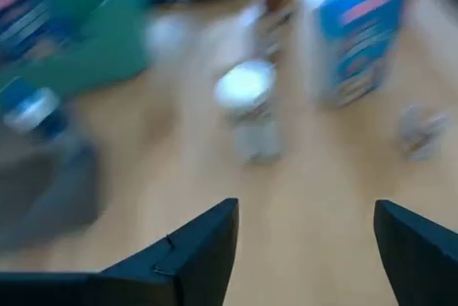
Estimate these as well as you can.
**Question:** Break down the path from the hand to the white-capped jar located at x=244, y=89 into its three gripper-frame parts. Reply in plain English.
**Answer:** In the end effector's own frame, reaching the white-capped jar located at x=244, y=89 takes a move of 3.9 centimetres left, 1.6 centimetres up and 18.7 centimetres forward.

